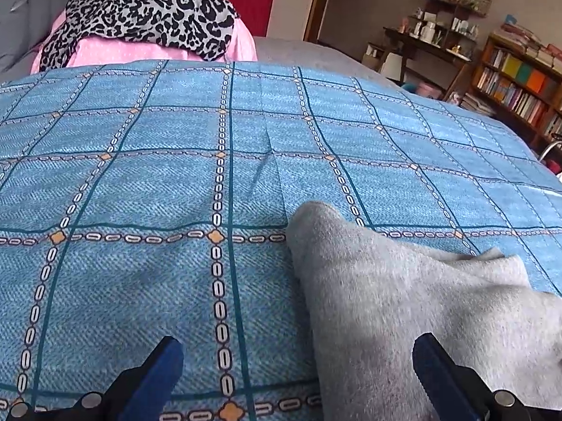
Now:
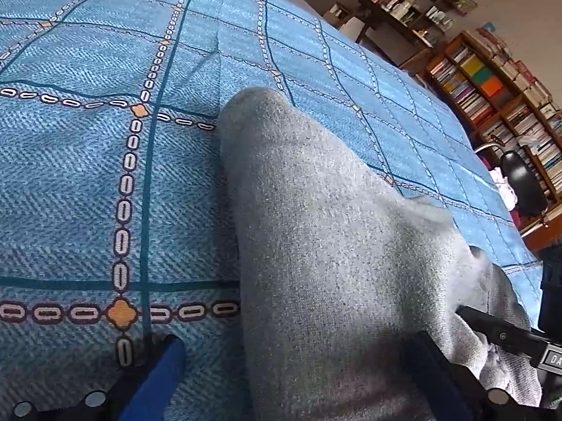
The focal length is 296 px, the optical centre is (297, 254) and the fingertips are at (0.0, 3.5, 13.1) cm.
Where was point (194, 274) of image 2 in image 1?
[288, 375]
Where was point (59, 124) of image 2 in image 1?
[148, 262]
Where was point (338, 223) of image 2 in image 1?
[390, 327]
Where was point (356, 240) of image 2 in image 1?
[407, 338]
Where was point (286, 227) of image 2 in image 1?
[345, 341]
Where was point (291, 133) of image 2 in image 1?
[344, 249]
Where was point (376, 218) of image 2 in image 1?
[427, 312]
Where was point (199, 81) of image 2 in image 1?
[262, 191]
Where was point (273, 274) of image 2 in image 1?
[337, 379]
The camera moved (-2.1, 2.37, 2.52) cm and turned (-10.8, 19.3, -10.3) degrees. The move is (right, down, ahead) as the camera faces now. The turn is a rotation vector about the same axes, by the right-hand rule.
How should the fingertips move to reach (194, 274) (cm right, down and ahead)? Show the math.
Same point in image 1: (288, 375)
Lens distortion: too large to triangulate
Depth by eye ≈ 13.2 cm
Right of the camera ≈ -4.8 cm
Down from the camera ≈ 0.9 cm
From the fingertips = (right, down, depth) - fingertips = (-4.8, 0.9, 13.2) - (0.0, 3.5, 13.1) = (-4.8, -2.6, 0.1) cm
Is that point where the fingertips would close? no
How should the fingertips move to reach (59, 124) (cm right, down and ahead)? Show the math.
Same point in image 1: (148, 262)
Lens distortion: too large to triangulate
Depth by eye ≈ 11.3 cm
Right of the camera ≈ -13.3 cm
Down from the camera ≈ -7.3 cm
From the fingertips = (right, down, depth) - fingertips = (-13.3, -7.3, 11.3) - (0.0, 3.5, 13.1) = (-13.3, -10.8, -1.8) cm
Is that point where the fingertips would close? no
